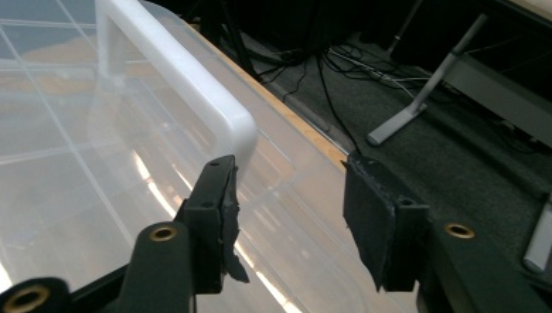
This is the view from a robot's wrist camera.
Question: What's the distance from my viewpoint to pixel 404,19?
(1) 2.4 feet
(2) 3.8 feet
(3) 9.6 feet
(4) 6.1 feet
Answer: (4)

Question: If I'm looking through this camera, how far away is pixel 467,26?
(1) 11.4 feet
(2) 5.5 feet
(3) 2.6 feet
Answer: (2)

Question: How far away does pixel 402,30 sit from the point where this was shot?
(1) 9.6 feet
(2) 6.1 feet
Answer: (2)

Question: Quick one: pixel 446,78 or pixel 463,111, which is farther out from the camera?
(1) pixel 463,111
(2) pixel 446,78
Answer: (1)

Question: How far away does pixel 394,136 sit from the point where this was shot?
(1) 10.1 feet
(2) 5.1 feet
Answer: (2)

